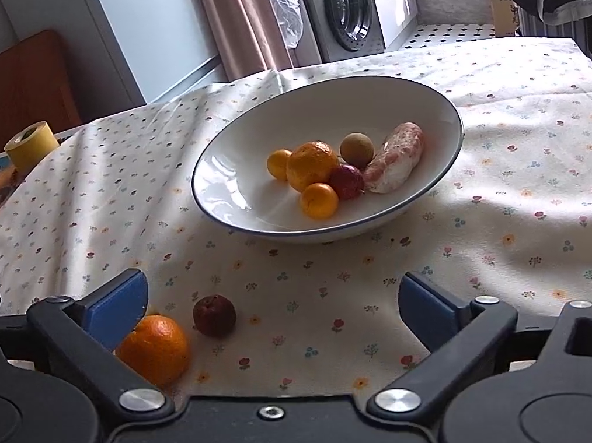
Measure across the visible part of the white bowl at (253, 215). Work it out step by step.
Physical size: about 19.8 cm
Edge pixels: (193, 192), (463, 129)
Size in the image = sqrt((463 - 193)^2 + (192 - 129)^2) = 277 px
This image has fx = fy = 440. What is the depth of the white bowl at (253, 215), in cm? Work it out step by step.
Depth = focal length * physical size / size in the image = 440 * 19.8 / 277 = 31.5 cm
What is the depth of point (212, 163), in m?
0.36
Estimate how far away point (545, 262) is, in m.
0.21
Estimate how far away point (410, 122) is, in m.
0.34
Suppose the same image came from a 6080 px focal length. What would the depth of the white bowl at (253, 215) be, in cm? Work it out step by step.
Depth = focal length * physical size / size in the image = 6080 * 19.8 / 277 = 434.6 cm
